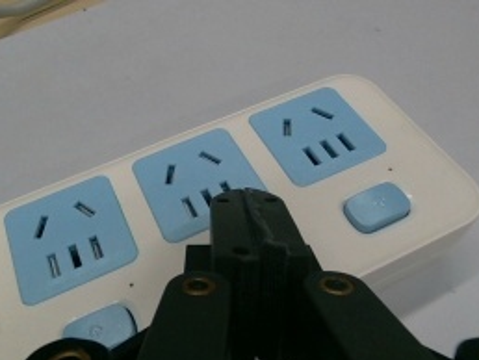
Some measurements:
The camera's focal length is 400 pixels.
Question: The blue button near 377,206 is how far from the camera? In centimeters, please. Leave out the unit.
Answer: 11.3

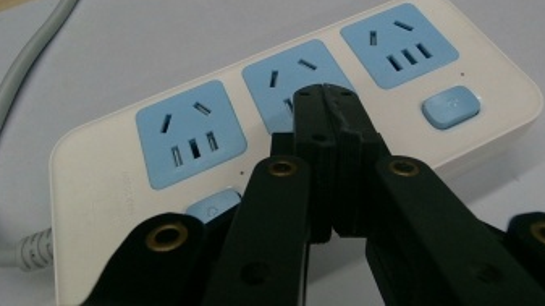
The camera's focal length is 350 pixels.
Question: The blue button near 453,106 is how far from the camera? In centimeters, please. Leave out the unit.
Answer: 11.6

